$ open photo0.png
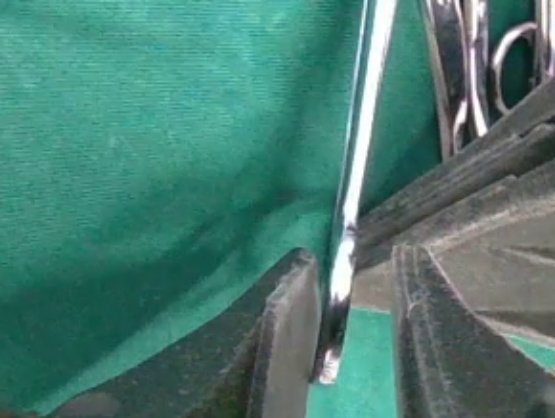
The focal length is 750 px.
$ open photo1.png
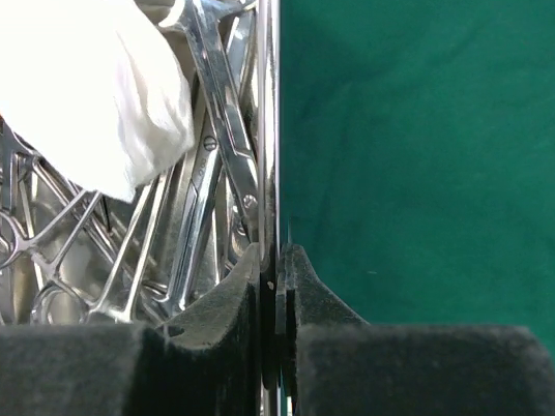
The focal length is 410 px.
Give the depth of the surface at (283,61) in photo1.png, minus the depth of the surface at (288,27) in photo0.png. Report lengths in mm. 71 millimetres.
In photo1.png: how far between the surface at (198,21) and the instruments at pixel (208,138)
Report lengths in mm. Roughly 41 millimetres.
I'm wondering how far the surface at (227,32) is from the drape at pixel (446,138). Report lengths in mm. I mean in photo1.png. Roughly 132 millimetres.
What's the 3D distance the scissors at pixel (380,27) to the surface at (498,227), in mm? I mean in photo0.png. Roughly 49 millimetres.
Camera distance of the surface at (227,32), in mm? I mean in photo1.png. Roughly 144 millimetres.
